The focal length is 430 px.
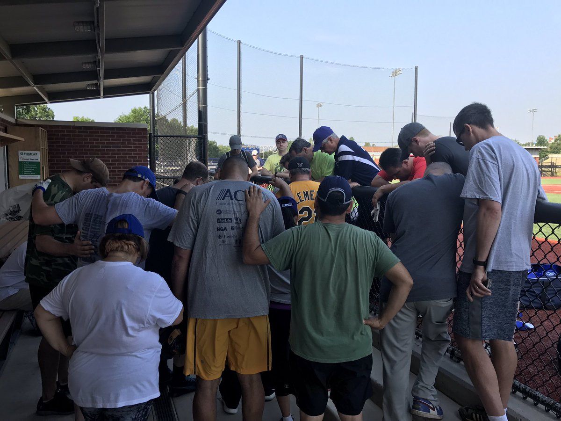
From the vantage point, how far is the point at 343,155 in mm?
4828

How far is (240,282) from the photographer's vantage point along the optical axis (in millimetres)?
2750

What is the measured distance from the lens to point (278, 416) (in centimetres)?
337

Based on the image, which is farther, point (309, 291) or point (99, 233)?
point (99, 233)

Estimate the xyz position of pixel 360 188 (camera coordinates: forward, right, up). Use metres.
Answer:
(4.05, 0.76, 0.21)

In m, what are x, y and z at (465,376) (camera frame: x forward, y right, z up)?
(3.09, 1.33, -1.19)

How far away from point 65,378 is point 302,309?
2384mm

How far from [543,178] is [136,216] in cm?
5395

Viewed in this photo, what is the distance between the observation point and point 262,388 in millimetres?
2914

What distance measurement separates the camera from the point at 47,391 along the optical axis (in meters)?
3.38

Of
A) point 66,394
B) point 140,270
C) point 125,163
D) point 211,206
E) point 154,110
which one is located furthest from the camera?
point 154,110

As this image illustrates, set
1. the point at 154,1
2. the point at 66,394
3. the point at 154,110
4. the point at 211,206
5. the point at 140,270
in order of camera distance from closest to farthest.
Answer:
the point at 140,270, the point at 211,206, the point at 66,394, the point at 154,1, the point at 154,110

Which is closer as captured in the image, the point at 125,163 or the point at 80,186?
the point at 80,186

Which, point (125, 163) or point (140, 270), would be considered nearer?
point (140, 270)

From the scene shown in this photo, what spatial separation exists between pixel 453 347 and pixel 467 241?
1231mm

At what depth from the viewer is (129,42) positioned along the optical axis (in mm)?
7168

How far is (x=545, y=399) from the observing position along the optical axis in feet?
8.77

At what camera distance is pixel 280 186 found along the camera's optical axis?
3.50 meters

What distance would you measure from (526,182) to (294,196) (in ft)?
5.90

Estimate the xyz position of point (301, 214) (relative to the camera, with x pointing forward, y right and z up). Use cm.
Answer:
(379, 18, -4)

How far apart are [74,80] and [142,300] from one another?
8.77 meters

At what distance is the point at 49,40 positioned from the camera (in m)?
6.65

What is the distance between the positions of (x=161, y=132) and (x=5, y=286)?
11.1m
